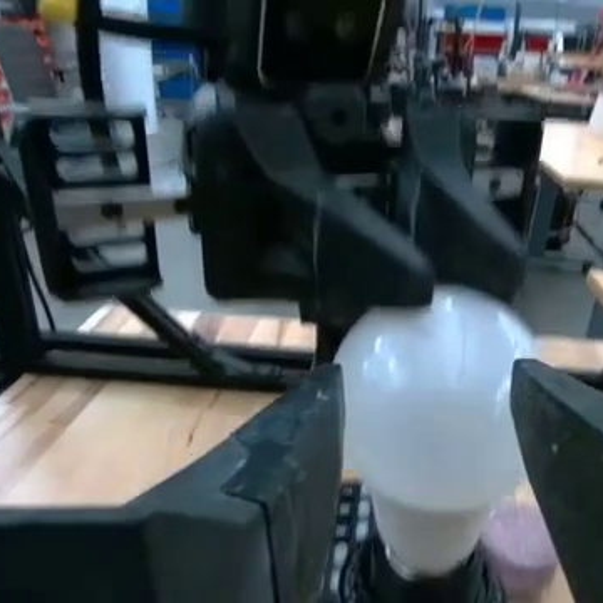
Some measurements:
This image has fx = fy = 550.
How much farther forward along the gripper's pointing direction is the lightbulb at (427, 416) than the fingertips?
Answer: Roughly 1.1 centimetres ahead of the tips.
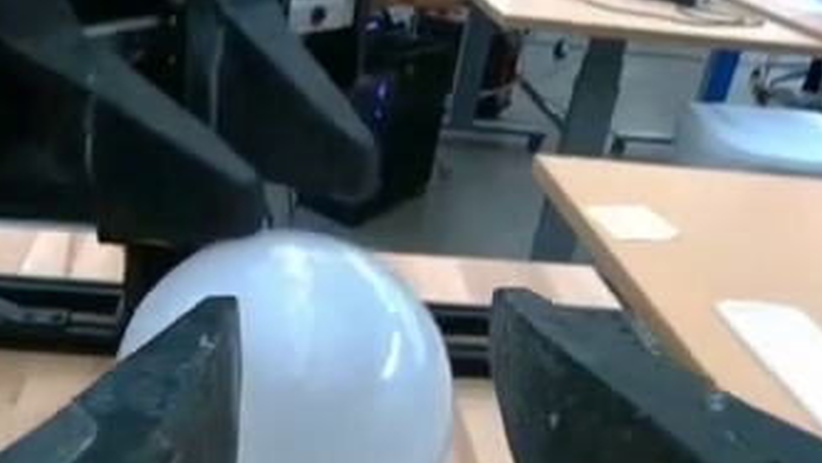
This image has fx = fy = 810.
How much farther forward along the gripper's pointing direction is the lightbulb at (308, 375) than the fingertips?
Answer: Roughly 1.1 centimetres ahead of the tips.
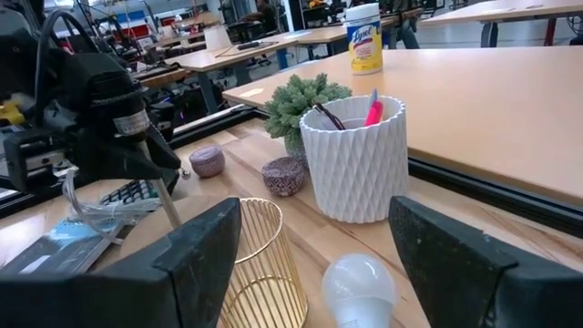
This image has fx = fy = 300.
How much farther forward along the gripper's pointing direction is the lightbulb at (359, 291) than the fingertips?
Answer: Roughly 7.6 centimetres ahead of the tips.
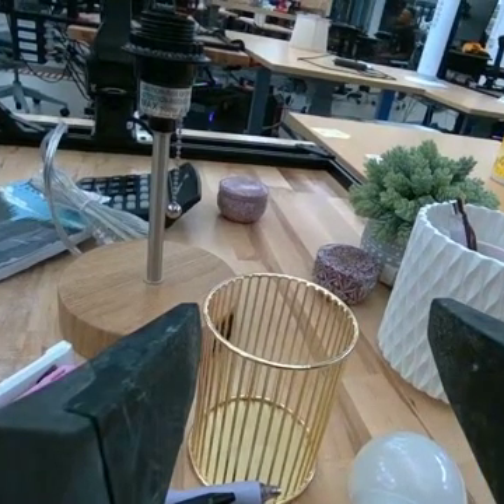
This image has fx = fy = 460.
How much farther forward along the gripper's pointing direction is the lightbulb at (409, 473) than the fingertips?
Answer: Roughly 7.4 centimetres ahead of the tips.
